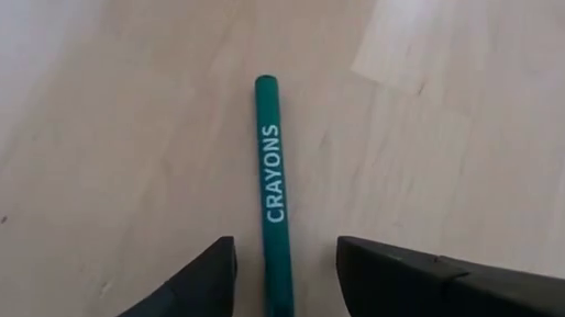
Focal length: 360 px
planar fingertip move to the dark green crayon near column 274, row 197:
left 0.5 centimeters and up 1.6 centimeters
tool tip to the dark green crayon near column 274, row 197 along axis:
0.8 centimeters
